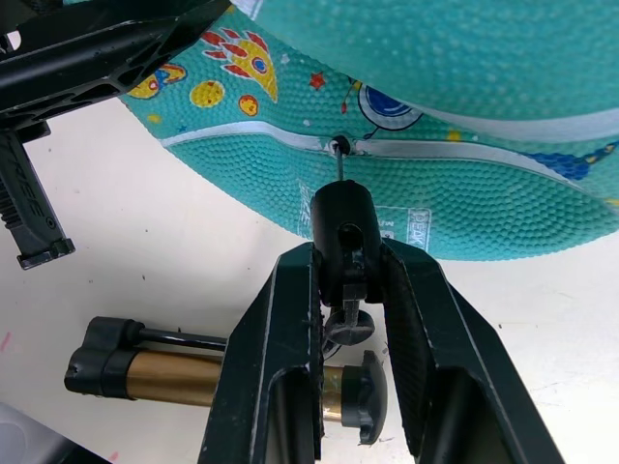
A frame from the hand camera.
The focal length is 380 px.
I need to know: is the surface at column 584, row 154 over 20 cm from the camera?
No
